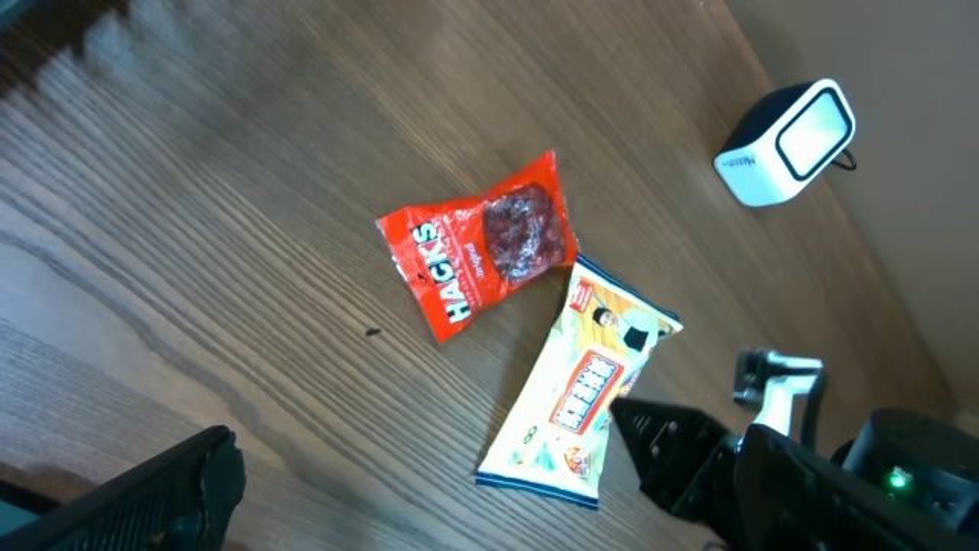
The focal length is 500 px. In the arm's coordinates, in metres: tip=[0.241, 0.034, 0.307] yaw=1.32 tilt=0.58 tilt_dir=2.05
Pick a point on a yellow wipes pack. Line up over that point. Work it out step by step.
Yellow wipes pack: at (545, 458)
Where the gripper would land: (307, 288)
Error right in the picture: about 0.217 m
Error up in the picture: about -0.176 m
Picture right, in the arm's axes = (cos(yaw), sin(yaw)) = (cos(1.32), sin(1.32)) = (0.248, 0.969)
Picture up, in the arm's axes = (-sin(yaw), cos(yaw)) = (-0.969, 0.248)
Move = error right * picture right + error up * picture up = 0.217 * (0.248, 0.969) + (-0.176) * (-0.969, 0.248) = (0.224, 0.167) m
New position = tip + move = (0.241, 0.034) + (0.224, 0.167) = (0.465, 0.201) m
Distance to move = sqrt(0.224^2 + 0.167^2) = 0.279 m
Lined up before the move (within 0.02 m)? 0.279 >= 0.02, so no
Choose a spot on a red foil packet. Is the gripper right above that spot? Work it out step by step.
Red foil packet: at (474, 244)
Where the gripper would land: (307, 288)
Error right in the picture: about 0.128 m
Error up in the picture: about 0.036 m
Picture right, in the arm's axes = (cos(yaw), sin(yaw)) = (cos(1.32), sin(1.32)) = (0.248, 0.969)
Picture up, in the arm's axes = (-sin(yaw), cos(yaw)) = (-0.969, 0.248)
Move = error right * picture right + error up * picture up = 0.128 * (0.248, 0.969) + 0.036 * (-0.969, 0.248) = (-0.003, 0.133) m
New position = tip + move = (0.241, 0.034) + (-0.003, 0.133) = (0.238, 0.167) m
Distance to move = sqrt((-0.003)^2 + 0.133^2) = 0.133 m
Lined up (within 0.02 m)? 0.133 >= 0.02, so no
